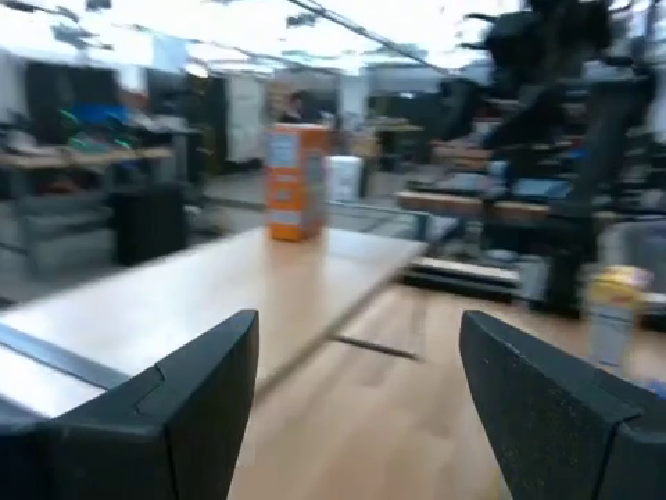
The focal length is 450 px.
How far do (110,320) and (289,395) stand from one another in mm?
233

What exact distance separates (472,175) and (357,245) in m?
1.726

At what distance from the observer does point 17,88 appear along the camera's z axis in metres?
3.400

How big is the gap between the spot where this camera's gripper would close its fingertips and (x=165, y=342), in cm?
19.4

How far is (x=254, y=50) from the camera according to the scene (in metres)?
5.030

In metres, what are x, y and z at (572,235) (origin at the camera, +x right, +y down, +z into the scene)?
(0.348, -0.021, 0.657)

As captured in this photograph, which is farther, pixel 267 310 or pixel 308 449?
pixel 308 449

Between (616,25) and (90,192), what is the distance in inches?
143.80

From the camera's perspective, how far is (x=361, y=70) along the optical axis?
16.853ft

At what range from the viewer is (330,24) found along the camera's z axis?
498.2cm

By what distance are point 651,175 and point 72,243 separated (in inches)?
162.99

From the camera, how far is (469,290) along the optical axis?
2.497 feet

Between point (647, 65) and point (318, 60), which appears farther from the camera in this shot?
point (318, 60)

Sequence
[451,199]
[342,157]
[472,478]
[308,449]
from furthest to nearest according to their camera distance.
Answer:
[342,157] → [451,199] → [308,449] → [472,478]

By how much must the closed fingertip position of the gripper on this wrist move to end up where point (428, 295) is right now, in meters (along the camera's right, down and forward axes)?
(0.152, 0.056, 0.654)

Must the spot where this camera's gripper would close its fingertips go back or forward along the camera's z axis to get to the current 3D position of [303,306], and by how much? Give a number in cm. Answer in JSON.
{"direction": "forward", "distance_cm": 21.8}

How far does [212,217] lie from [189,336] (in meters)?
4.711

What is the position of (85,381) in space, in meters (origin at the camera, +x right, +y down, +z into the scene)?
(-0.125, 0.066, 0.223)

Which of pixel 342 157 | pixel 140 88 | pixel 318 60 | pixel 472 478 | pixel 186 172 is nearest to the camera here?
pixel 472 478

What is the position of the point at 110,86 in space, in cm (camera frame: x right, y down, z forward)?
(-195.4, -142.9, 388.8)

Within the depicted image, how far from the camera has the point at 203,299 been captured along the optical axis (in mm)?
331

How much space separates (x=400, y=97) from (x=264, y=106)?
1578 millimetres

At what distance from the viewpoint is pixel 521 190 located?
1836mm

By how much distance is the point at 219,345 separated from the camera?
83 mm

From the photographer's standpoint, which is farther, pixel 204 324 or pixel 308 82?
pixel 308 82

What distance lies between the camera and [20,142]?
3.081 m

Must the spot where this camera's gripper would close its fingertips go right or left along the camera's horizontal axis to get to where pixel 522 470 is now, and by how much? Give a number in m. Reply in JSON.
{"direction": "right", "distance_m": 0.026}
